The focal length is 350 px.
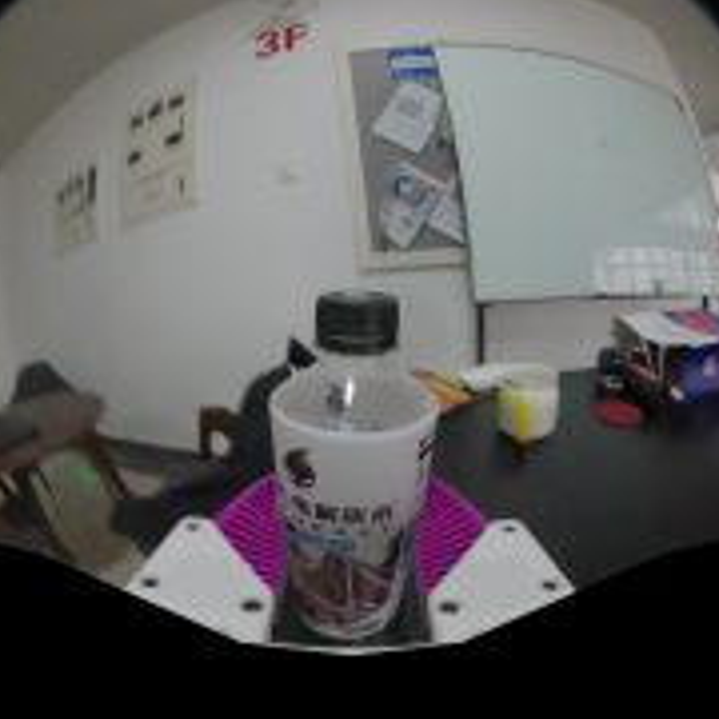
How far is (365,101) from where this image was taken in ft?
3.73

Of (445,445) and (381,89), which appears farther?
(381,89)

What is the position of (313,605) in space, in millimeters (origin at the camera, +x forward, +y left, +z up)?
(124, 19, -109)

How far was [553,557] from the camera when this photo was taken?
0.777 ft

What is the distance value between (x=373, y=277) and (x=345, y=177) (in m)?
0.43

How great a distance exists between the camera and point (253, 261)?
1424mm

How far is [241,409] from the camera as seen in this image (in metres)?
0.85

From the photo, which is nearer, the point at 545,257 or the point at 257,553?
the point at 257,553

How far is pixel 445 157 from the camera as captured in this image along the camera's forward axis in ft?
3.85

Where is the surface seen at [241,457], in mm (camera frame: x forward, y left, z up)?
(643, 230, -195)

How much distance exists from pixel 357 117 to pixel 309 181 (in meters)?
0.34

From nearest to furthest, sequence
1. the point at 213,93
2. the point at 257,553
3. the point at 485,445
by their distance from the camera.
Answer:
the point at 257,553, the point at 485,445, the point at 213,93

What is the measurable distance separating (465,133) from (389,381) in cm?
101.7

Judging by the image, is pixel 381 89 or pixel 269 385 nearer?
pixel 269 385

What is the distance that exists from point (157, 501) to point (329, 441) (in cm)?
69.5

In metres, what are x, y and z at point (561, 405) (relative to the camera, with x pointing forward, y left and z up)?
(0.516, -0.340, -0.082)

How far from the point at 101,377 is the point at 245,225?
1403 millimetres

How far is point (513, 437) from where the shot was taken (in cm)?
44.9

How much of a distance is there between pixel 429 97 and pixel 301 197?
2.266 ft

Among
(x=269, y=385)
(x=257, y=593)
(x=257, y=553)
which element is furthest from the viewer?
(x=269, y=385)

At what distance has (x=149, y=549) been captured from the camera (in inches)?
24.92

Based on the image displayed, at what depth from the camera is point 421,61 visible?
3.412 feet

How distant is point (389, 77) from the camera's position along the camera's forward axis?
3.570 ft
